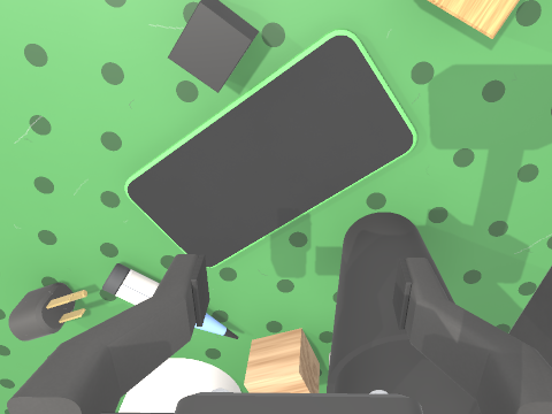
[request] farther from camera: pixel <43, 5> or the cup at <378, 324>? Answer in a sentence.
[reply] That's pixel <43, 5>.
[request] I'm wondering how far the phone at <276, 152> is from the block at <213, 43>. Tell me briefly.
[reply] About 6.6 cm, straight-line.
[request] Determine whether the block at <213, 43> is positioned at a distance of less than 10 cm from the camera. Reply YES or NO.
[reply] NO.
[request] Can you tell how far the marker at <143, 289> is from the camera? Answer in a sentence.
[reply] The marker at <143, 289> sits about 29.8 cm away.
[request] Is pixel <492, 121> nearer to the camera than the plug at <44, 312>, or the other way round? Answer in a sentence.
[reply] That's pixel <492, 121>.
[request] Depth estimate for the cube at <283, 365>, please. Answer in a sentence.
[reply] It's about 30.2 cm away.
[request] Which object lies further away from the lens, pixel <385, 63> or pixel <8, 193>? Answer in a sentence.
[reply] Pixel <8, 193> is farther.
